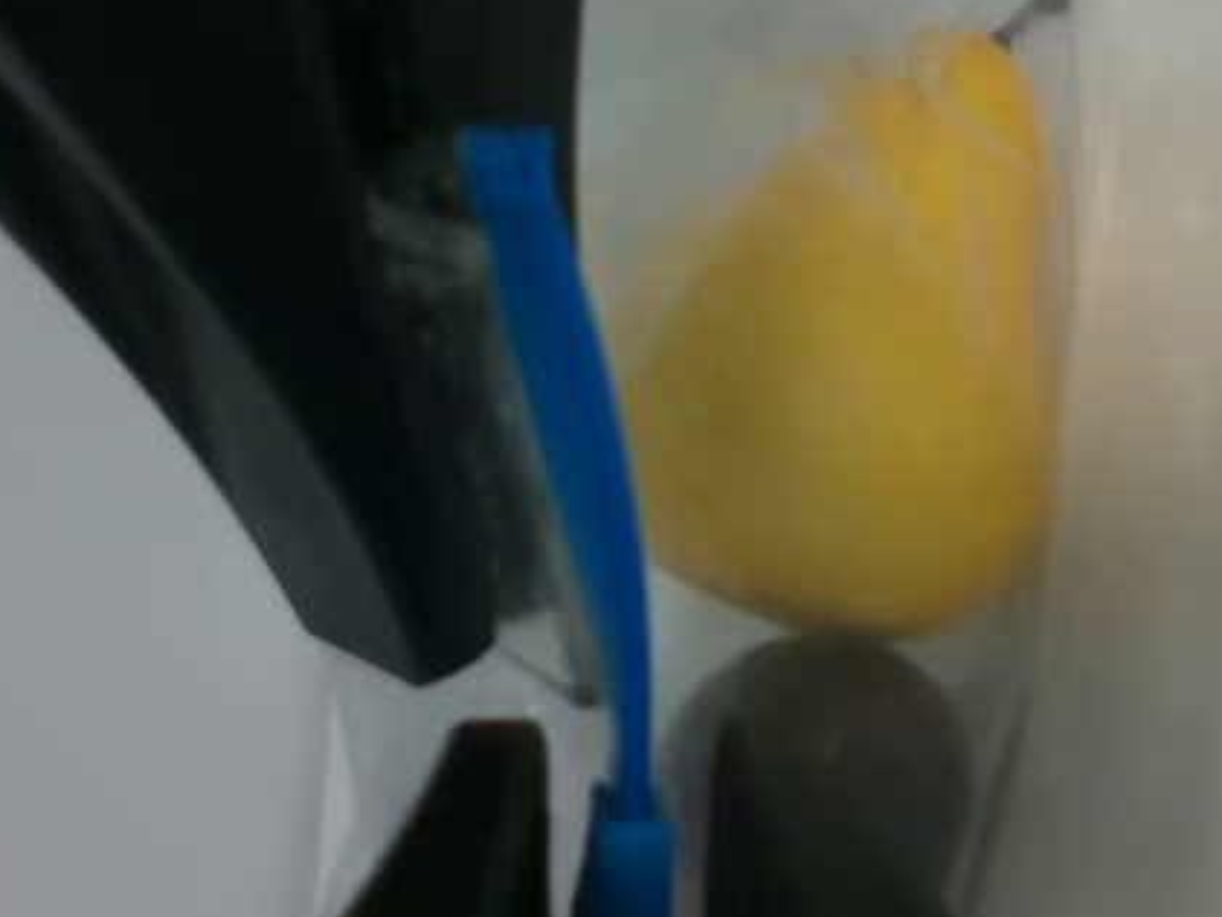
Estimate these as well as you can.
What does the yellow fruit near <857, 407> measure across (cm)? Around 5.0 cm across.
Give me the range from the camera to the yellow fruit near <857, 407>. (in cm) Close to 21.0 cm.
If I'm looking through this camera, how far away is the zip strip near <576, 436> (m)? 0.112 m from the camera.
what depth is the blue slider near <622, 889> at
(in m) The camera is 0.119 m from the blue slider near <622, 889>.
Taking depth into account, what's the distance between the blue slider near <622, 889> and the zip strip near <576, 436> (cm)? Best guess: 3.1 cm.
